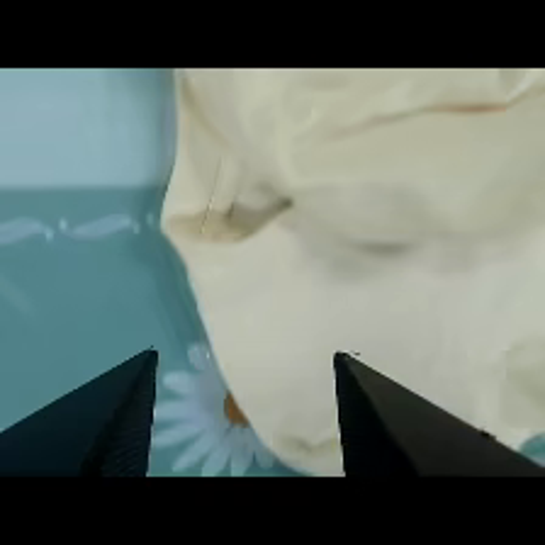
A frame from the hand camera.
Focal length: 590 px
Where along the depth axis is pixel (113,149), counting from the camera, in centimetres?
23.0 centimetres
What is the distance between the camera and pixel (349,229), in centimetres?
29.9 centimetres
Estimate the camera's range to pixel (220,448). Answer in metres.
0.328 metres
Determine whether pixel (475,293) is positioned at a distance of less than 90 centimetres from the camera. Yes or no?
yes
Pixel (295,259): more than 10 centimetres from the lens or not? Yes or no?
yes
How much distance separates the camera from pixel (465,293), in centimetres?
36.3 centimetres
